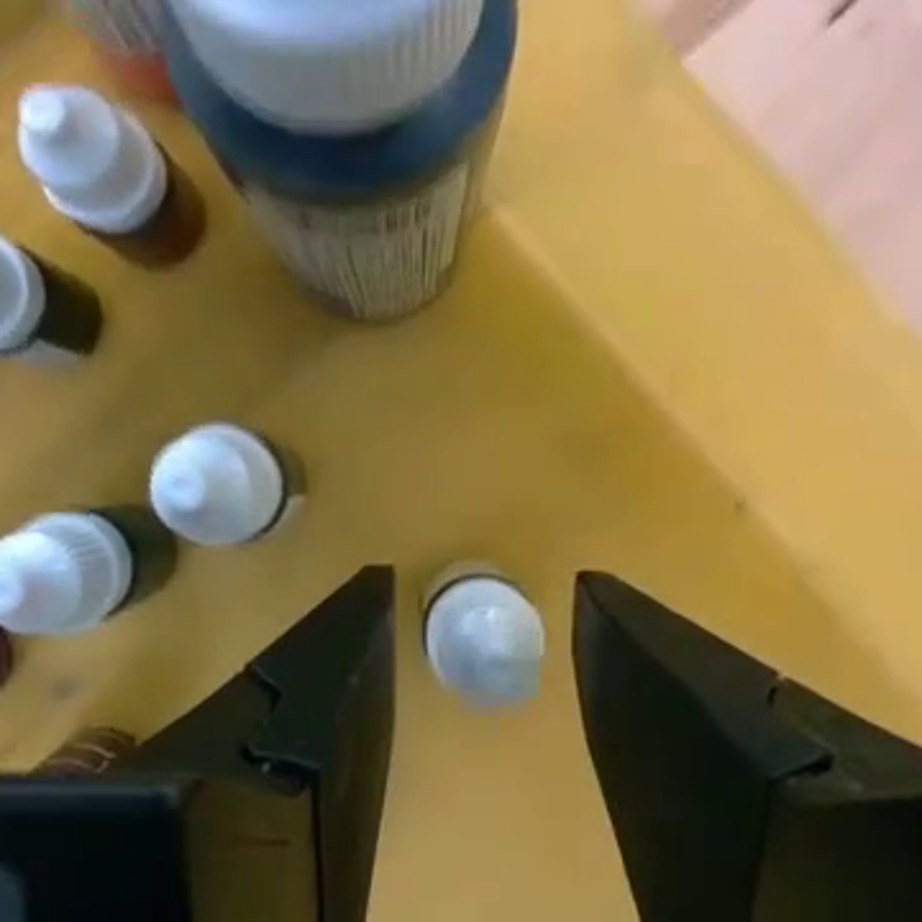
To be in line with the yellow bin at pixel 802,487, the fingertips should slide 2.4 inches to the right.
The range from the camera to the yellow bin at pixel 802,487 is 6.1 inches.
